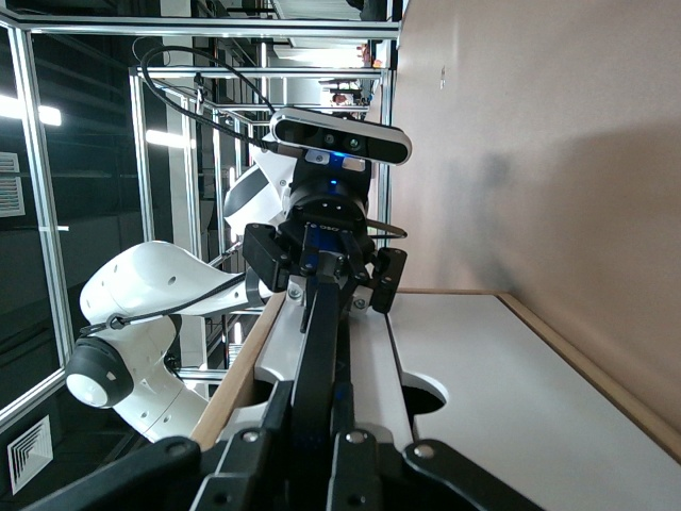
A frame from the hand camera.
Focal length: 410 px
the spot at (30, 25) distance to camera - 48.3 in
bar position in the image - (315, 340)
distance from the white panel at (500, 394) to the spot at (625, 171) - 5.3 in
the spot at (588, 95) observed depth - 9.8 in
